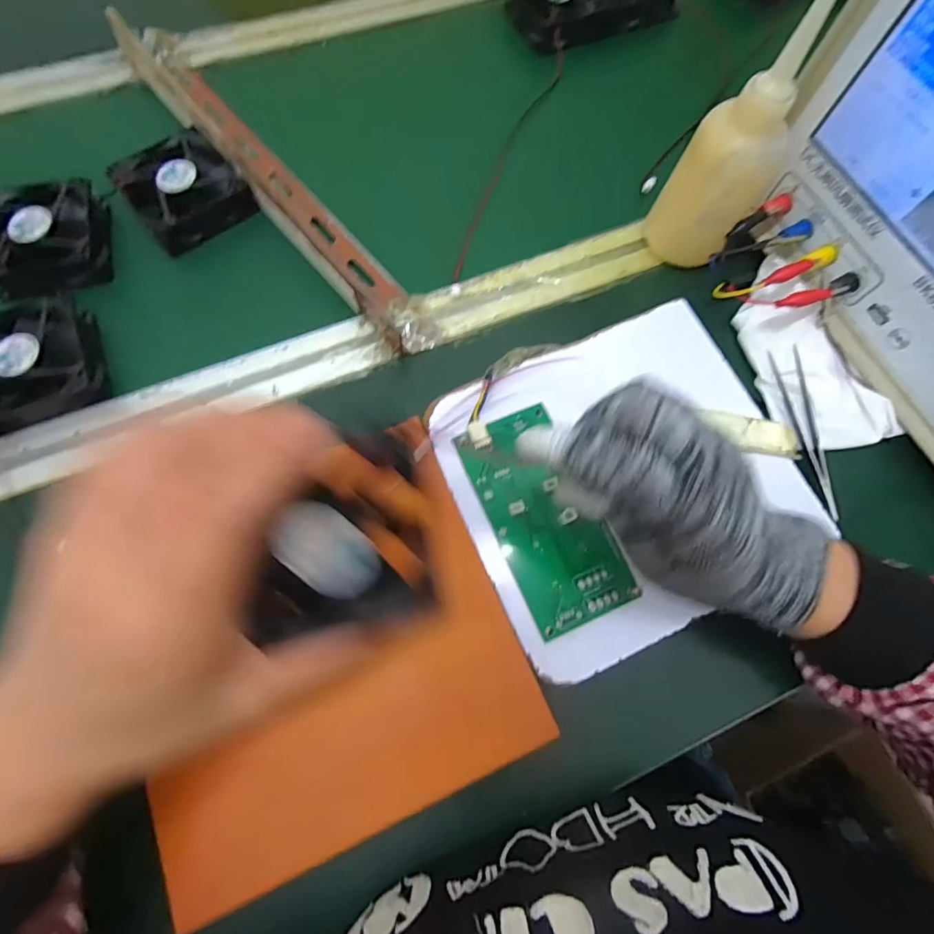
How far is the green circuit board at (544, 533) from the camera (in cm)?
29.4
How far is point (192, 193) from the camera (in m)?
0.36
